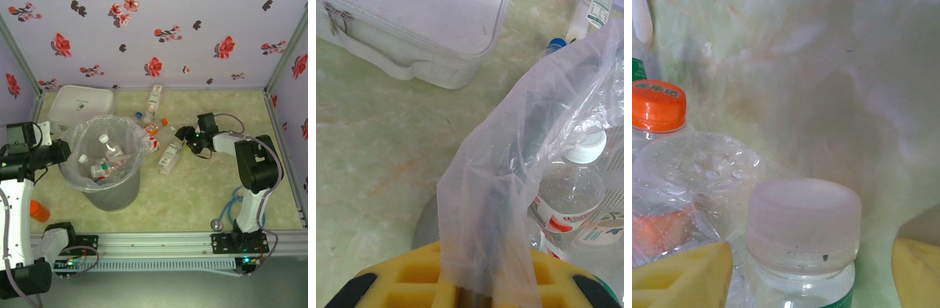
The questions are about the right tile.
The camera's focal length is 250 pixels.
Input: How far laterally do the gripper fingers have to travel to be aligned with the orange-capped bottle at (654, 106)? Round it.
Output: Roughly 8 cm to the left.
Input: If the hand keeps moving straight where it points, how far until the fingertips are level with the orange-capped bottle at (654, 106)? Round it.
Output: 6 cm in the pointing direction.
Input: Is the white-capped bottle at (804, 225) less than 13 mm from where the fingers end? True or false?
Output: false
